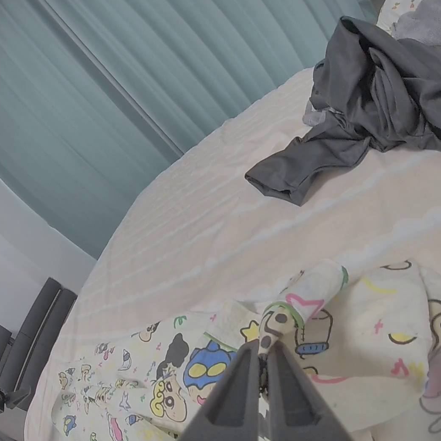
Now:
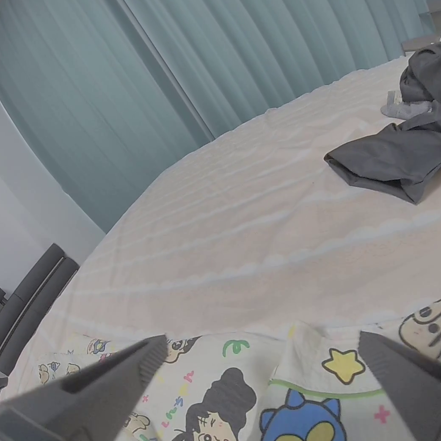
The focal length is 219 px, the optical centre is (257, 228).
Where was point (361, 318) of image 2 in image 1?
[250, 292]
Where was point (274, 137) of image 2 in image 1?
[224, 153]
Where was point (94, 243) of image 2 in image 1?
[87, 271]
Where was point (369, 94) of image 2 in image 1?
[301, 100]
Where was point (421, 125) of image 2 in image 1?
[315, 136]
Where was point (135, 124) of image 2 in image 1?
[107, 152]
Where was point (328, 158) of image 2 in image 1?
[247, 176]
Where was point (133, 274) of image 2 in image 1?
[122, 290]
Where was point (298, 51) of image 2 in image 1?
[246, 60]
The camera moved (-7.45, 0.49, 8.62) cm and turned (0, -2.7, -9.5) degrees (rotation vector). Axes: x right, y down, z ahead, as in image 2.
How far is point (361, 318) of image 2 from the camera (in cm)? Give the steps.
In image 1: (250, 292)
Lens distortion: too large to triangulate
Depth ≈ 12.7 cm
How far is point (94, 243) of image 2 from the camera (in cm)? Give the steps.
In image 1: (87, 271)
Lens distortion: too large to triangulate
Depth ≈ 193.3 cm
